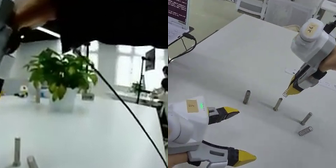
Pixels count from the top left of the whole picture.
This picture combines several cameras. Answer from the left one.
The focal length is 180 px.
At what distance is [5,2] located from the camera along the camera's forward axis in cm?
19.8

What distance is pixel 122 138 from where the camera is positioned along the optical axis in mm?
581

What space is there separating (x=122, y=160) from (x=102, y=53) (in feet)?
18.465

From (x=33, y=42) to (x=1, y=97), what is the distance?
5.835 metres

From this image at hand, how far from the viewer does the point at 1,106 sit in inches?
35.43

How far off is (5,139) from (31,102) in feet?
2.321

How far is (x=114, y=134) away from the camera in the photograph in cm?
62.8

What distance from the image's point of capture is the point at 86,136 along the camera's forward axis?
1.802ft

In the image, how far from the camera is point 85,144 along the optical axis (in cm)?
48.0

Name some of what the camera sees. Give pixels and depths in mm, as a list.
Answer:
- loose spring (32, 165): 300 mm

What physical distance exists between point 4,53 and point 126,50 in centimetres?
569.6

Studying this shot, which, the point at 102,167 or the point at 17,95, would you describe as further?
the point at 17,95

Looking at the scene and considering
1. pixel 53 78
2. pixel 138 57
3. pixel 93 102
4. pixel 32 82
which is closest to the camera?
pixel 53 78

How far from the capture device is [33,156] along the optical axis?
1.171 feet

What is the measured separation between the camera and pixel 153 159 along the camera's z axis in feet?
1.410

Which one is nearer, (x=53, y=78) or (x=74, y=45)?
(x=74, y=45)

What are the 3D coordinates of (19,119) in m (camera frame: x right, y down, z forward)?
(-0.254, 0.138, 0.665)

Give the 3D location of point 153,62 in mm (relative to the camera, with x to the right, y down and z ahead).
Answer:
(1116, -387, 2714)
